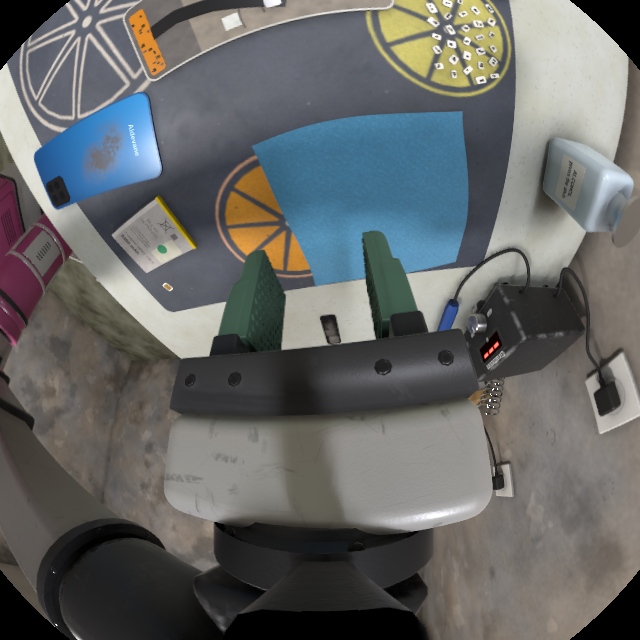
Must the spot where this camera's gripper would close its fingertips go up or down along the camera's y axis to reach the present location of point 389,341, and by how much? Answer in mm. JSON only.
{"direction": "down", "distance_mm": 34}

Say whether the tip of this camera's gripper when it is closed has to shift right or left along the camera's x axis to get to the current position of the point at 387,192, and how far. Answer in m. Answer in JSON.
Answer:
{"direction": "right", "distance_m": 0.052}

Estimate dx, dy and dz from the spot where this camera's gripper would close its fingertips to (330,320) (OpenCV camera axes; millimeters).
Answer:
(13, 29, 171)

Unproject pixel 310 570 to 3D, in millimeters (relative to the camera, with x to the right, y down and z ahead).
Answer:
(-1, 36, 22)

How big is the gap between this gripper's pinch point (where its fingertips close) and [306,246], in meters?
0.087

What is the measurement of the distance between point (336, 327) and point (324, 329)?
0.016m

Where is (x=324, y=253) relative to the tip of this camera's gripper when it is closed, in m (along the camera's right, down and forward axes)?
(0.004, -0.032, 0.086)

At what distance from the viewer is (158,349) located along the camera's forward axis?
1934mm

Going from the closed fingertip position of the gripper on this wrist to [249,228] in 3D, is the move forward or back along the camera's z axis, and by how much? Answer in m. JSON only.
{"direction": "forward", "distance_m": 0.062}

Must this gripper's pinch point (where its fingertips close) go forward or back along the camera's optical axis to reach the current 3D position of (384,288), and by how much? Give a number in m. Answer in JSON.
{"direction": "back", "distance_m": 0.041}

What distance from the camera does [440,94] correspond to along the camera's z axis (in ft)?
0.317

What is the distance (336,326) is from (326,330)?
0.015 m

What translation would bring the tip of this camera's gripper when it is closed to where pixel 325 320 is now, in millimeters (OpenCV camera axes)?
(7, 29, 171)

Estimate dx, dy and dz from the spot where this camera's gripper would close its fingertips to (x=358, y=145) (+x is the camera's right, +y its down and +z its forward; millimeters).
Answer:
(26, -90, 6)

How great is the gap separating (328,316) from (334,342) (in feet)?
0.202

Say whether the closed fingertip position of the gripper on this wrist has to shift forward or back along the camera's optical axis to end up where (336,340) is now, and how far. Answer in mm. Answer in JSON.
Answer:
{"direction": "forward", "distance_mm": 209}

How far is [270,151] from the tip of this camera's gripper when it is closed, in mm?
93

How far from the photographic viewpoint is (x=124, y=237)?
0.176 meters

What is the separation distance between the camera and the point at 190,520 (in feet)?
3.885

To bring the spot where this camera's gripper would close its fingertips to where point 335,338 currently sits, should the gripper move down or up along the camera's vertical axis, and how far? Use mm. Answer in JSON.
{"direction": "down", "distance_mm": 53}
